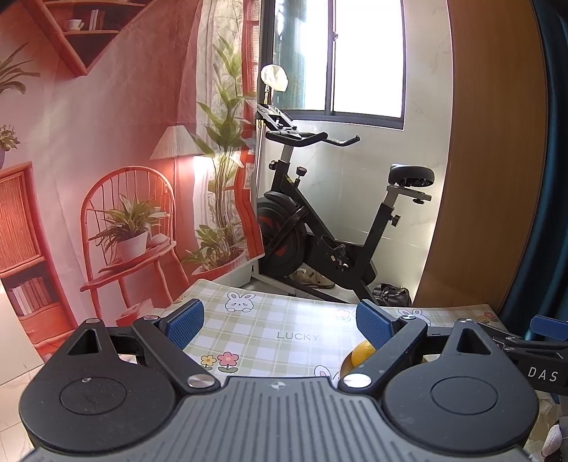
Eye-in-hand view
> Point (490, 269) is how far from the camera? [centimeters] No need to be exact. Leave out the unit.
60
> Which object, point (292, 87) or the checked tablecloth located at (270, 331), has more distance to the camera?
point (292, 87)
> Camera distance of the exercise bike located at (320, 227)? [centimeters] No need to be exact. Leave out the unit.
128
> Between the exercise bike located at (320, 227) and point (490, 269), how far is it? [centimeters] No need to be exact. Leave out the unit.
82
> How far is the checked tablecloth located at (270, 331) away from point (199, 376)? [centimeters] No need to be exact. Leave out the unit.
52
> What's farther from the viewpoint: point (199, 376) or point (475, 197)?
point (475, 197)
